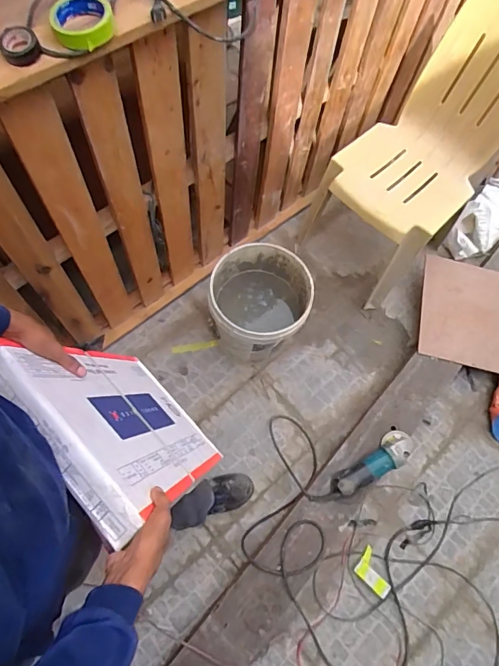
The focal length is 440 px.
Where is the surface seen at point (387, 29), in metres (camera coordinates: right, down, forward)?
(0.409, -0.895, 1.310)

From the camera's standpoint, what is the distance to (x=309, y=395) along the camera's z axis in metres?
1.53

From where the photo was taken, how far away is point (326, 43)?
1.14 meters

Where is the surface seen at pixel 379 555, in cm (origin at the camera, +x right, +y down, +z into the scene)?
(39.7, 67.9, 134.0)

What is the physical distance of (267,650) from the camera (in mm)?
1176

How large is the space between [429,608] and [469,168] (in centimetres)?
134.3

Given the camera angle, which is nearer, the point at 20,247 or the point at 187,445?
the point at 187,445

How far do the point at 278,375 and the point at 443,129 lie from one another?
0.96m

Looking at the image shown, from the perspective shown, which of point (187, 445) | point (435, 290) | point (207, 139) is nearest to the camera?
point (187, 445)

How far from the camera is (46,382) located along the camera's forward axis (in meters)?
0.58

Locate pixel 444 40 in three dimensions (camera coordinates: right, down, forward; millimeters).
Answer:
(545, -815, 1237)

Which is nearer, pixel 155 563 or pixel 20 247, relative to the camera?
pixel 155 563

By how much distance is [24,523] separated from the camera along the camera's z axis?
371 mm

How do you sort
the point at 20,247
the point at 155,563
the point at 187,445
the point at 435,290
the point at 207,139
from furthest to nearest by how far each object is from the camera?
the point at 435,290 → the point at 207,139 → the point at 20,247 → the point at 187,445 → the point at 155,563

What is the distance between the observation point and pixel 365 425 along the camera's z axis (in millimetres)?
1391

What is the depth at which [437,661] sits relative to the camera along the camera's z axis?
1237 mm

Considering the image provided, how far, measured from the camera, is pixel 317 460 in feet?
4.64

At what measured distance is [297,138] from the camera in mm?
1433

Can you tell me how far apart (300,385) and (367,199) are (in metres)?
0.65

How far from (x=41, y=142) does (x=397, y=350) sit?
1262 mm

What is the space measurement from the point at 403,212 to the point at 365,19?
533 mm

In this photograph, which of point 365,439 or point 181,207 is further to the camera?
point 365,439

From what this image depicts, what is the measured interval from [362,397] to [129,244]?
91.8cm
